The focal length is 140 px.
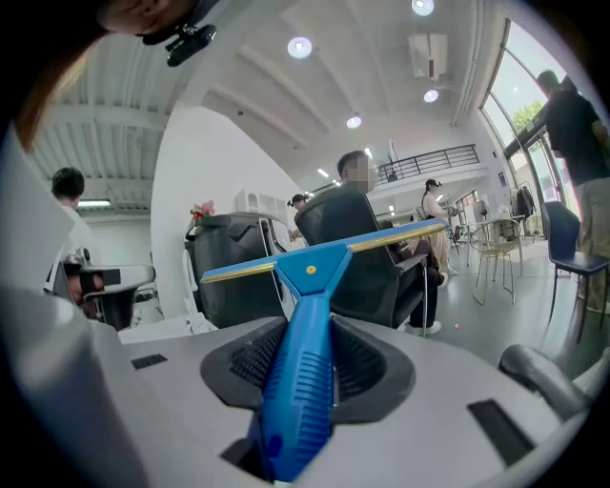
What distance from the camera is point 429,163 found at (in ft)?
12.840

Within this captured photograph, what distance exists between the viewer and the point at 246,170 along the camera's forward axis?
7.876ft

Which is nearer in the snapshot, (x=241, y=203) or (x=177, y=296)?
(x=177, y=296)

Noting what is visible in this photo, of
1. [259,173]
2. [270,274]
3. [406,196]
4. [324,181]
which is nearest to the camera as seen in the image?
[270,274]

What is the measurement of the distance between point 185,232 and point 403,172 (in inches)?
269.11

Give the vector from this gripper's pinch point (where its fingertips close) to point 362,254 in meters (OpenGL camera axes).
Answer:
(0.246, 0.016, -0.481)

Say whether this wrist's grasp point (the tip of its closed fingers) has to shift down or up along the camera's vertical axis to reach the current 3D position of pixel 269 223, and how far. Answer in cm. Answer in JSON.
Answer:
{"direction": "up", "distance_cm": 20.9}

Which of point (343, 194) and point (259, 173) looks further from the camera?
point (259, 173)

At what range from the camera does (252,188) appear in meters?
2.464

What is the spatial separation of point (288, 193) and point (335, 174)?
3964mm

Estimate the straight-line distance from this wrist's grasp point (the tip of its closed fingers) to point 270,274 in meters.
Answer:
0.869

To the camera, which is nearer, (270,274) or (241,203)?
(270,274)

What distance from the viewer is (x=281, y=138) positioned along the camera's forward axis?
5446 millimetres

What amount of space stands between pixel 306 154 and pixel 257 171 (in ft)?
14.596

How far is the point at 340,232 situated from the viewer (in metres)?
0.607

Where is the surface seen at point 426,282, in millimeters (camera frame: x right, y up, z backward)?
(688, -213, -673)

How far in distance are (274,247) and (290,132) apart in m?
6.173

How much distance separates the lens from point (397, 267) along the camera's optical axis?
501 mm

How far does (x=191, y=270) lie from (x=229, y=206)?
1788mm

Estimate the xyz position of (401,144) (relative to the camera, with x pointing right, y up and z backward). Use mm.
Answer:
(3703, 3919, -4321)

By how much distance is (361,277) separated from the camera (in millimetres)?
639

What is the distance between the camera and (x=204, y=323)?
432mm

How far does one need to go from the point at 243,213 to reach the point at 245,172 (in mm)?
2018

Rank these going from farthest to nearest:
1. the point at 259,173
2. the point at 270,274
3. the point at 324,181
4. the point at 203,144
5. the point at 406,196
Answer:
the point at 324,181 > the point at 406,196 > the point at 259,173 > the point at 203,144 > the point at 270,274

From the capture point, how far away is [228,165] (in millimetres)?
2059

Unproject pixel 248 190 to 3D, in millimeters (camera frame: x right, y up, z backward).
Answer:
(-1013, 967, -2341)

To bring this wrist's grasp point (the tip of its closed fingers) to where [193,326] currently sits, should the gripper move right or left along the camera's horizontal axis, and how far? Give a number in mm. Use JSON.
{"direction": "left", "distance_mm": 405}
